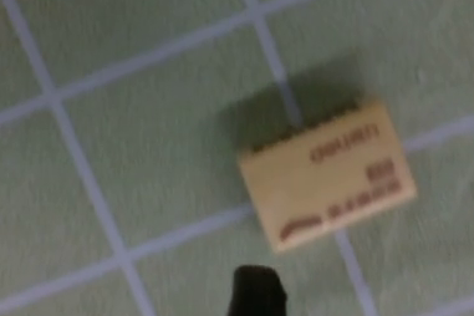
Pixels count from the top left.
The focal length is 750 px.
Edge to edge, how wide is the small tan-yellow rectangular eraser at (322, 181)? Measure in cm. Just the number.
2.3
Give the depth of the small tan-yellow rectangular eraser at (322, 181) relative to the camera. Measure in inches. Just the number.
6.7
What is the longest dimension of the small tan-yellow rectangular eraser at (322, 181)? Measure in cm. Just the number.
3.5
